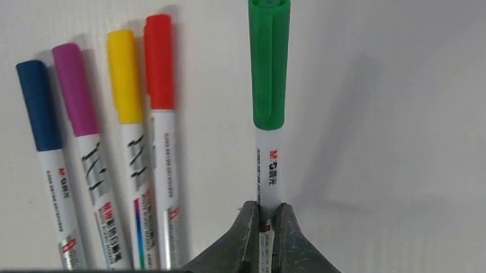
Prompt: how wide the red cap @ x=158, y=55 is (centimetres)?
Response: 1.2

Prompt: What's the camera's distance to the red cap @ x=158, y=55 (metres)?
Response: 0.159

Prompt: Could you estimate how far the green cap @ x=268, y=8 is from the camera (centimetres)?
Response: 9.9

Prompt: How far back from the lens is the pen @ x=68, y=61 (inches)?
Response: 6.4

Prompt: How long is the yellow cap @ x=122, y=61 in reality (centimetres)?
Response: 4.1

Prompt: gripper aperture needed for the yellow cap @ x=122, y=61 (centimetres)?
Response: 1.2

